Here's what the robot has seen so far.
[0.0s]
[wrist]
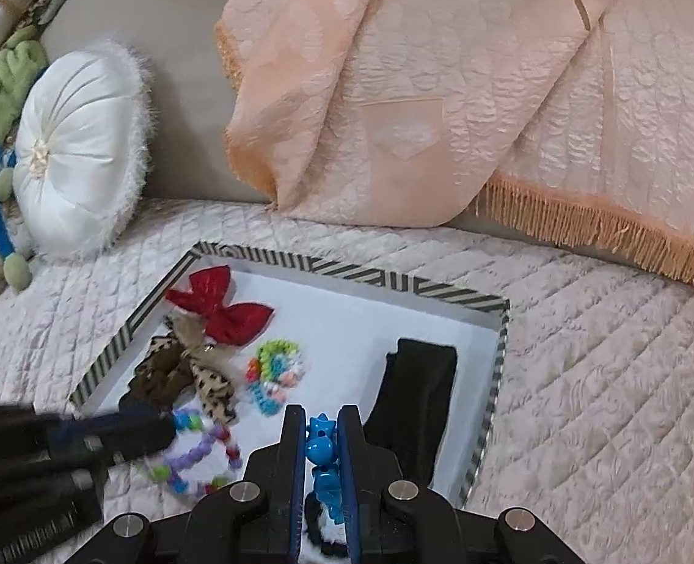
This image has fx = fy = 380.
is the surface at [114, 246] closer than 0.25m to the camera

No.

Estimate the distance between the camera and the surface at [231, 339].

0.316m.

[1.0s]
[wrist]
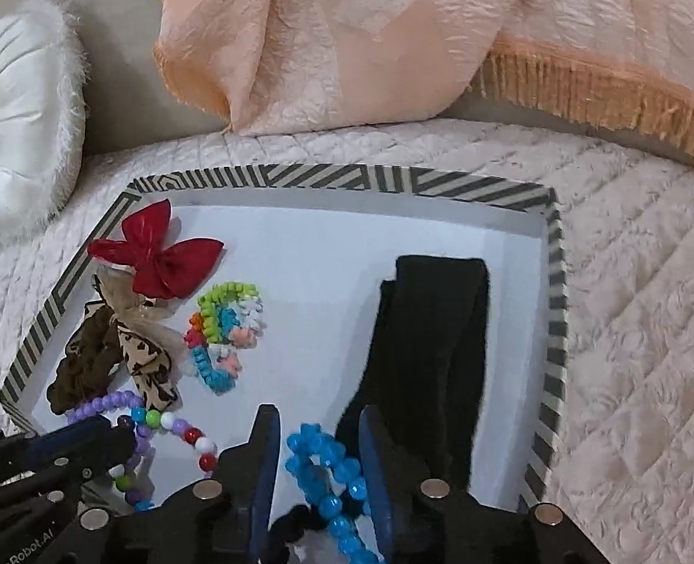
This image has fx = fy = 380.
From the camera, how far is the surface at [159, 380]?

0.185m.

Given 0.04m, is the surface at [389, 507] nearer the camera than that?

No.

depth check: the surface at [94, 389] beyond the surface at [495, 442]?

Yes.

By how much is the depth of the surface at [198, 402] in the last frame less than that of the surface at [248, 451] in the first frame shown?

0.066m.

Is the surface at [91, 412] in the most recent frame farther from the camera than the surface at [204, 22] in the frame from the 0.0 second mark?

No.

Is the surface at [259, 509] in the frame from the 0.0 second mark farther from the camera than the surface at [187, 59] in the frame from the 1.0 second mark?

No.

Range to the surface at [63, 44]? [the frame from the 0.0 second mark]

0.501m.

